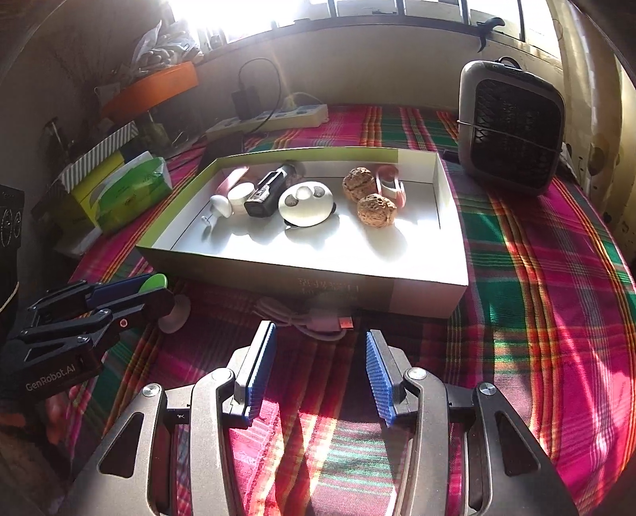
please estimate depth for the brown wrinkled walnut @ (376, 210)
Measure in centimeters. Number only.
16.3
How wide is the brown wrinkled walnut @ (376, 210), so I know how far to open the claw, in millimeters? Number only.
29
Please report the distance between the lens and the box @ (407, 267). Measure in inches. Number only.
6.1
